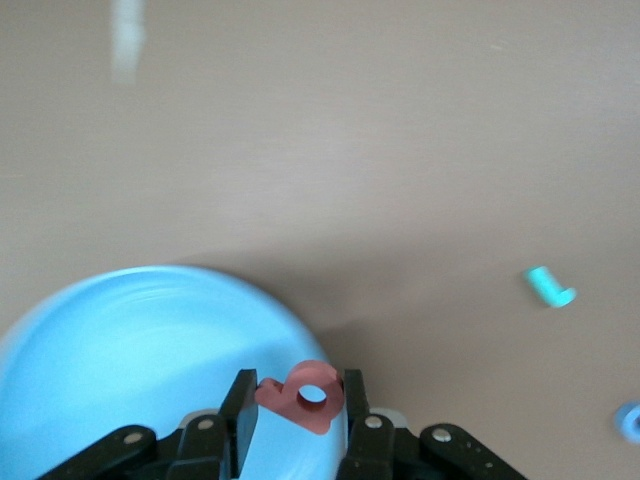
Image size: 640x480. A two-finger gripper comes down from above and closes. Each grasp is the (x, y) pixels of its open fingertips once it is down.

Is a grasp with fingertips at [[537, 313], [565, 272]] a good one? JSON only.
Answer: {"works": true}

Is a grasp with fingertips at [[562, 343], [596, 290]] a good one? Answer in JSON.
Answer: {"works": false, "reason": "misses"}

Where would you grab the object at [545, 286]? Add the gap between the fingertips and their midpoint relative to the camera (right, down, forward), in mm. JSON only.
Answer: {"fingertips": [[528, 307], [560, 266]], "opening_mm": 35, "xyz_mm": [147, 28, 255]}

